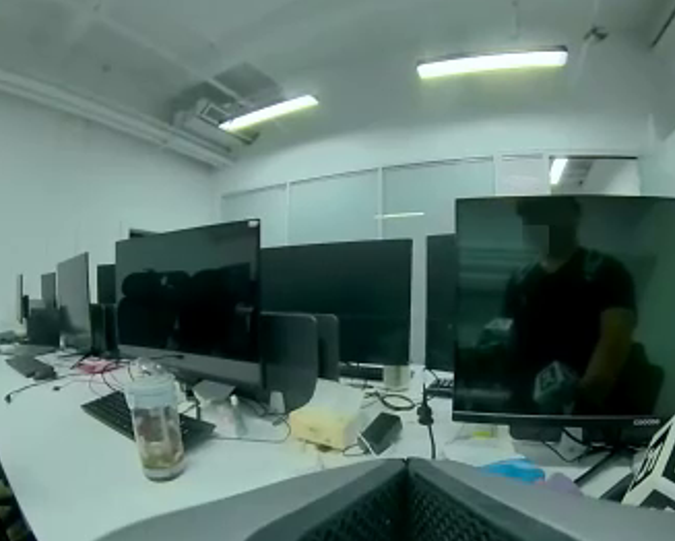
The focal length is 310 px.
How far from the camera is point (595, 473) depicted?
324mm

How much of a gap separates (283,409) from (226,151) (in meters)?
4.58

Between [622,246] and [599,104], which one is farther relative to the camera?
[599,104]

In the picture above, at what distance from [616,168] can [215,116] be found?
4661 mm

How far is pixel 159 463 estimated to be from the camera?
0.45 metres

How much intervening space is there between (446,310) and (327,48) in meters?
3.44

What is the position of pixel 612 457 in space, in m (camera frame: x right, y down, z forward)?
(0.446, 0.310, 0.337)

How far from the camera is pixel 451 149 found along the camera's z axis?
3.11 metres

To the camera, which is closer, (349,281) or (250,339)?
(250,339)

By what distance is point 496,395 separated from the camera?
400mm

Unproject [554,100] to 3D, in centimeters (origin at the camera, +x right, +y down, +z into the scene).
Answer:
(212.2, -186.0, 258.2)

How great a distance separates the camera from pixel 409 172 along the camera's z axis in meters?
3.33

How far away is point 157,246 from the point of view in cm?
83.1

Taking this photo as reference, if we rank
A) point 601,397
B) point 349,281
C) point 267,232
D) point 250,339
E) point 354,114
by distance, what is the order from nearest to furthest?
point 601,397 < point 250,339 < point 349,281 < point 354,114 < point 267,232

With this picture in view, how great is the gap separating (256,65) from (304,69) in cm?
54.0

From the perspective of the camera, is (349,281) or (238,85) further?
(238,85)

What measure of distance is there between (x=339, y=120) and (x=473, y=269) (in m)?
3.78

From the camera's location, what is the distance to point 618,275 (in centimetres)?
34.9

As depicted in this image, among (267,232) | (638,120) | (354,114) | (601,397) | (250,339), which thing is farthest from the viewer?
(267,232)

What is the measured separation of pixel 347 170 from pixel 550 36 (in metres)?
2.61

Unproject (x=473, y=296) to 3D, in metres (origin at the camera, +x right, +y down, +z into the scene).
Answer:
(0.208, 0.038, 0.450)

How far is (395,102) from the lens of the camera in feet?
11.19

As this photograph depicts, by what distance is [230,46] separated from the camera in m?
3.05
